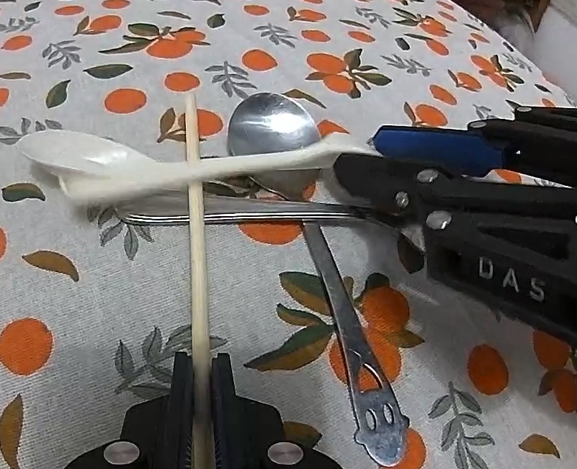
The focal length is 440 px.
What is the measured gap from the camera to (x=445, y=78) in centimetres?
29.7

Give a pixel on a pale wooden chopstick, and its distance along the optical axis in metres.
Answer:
(195, 228), 0.165 metres

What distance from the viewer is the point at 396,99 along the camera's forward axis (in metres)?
0.26

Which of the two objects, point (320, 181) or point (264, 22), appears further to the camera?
point (264, 22)

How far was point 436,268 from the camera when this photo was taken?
0.12m

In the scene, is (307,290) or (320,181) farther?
(320,181)

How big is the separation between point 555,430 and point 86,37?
0.33 meters

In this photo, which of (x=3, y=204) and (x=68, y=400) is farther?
(x=3, y=204)

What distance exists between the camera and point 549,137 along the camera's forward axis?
145 mm

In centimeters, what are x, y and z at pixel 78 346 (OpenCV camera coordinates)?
(-6.9, 3.7, 13.1)

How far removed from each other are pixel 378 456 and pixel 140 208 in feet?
0.42

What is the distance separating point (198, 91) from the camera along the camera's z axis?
22.5cm

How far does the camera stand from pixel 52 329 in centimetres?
13.2

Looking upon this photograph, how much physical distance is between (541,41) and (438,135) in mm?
1764

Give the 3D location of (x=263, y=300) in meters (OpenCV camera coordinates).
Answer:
(-0.009, 0.023, 0.158)

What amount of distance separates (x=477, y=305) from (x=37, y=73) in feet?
0.85

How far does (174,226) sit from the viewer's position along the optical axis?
16.9 centimetres

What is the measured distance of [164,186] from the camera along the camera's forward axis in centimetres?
16.9
